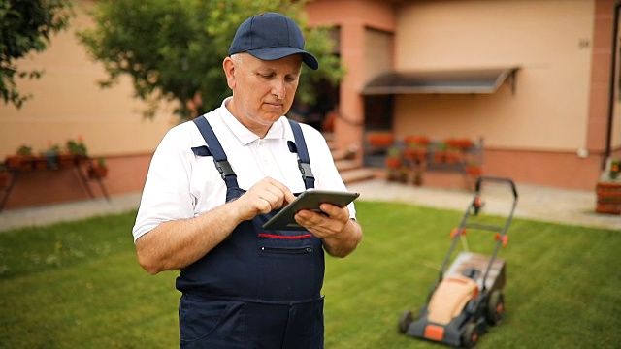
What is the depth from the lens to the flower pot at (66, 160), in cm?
907.0
